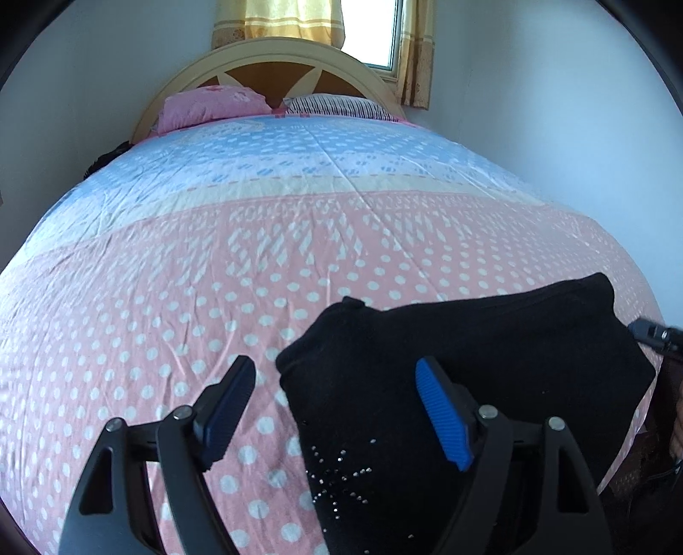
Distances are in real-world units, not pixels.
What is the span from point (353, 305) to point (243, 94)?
1395 millimetres

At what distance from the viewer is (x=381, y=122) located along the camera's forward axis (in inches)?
43.80

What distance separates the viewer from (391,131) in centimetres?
87.4

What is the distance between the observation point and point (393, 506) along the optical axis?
7.5 centimetres

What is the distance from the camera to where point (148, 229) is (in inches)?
10.15

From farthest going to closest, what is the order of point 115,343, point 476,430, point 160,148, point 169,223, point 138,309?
point 160,148 > point 169,223 > point 138,309 > point 115,343 > point 476,430

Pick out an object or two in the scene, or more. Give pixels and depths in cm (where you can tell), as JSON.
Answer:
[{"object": "rhinestone star", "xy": [341, 477], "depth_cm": 8.5}, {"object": "bed cover", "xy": [213, 278], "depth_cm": 20.3}, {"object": "wooden headboard", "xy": [273, 56]}, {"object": "black pants", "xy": [490, 363]}, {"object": "pink pillow", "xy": [209, 104], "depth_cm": 92.0}, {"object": "striped pillow", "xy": [337, 106], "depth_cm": 119.4}]

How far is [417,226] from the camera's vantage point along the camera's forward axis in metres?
0.285

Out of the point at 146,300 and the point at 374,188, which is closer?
the point at 146,300

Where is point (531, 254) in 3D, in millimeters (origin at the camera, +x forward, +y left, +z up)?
(258, -250, 46)

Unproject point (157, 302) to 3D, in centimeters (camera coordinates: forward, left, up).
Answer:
(17.9, 14.4, -0.9)

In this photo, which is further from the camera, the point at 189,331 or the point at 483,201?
the point at 483,201

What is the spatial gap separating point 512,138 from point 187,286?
210.0 cm

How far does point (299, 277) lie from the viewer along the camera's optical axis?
0.212 meters

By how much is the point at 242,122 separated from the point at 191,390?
111.2cm

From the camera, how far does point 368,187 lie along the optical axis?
368 millimetres

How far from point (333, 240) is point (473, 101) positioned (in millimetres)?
2296

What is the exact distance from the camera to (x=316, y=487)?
8.7 cm
